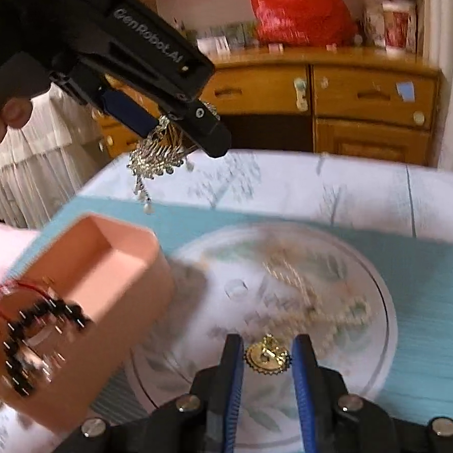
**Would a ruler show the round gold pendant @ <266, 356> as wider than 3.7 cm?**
No.

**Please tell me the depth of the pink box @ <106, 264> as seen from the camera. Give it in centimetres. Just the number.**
27.8

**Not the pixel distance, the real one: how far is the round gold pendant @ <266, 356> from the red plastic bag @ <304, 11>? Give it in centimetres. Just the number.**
96.4

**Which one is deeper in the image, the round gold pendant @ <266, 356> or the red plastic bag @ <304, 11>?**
red plastic bag

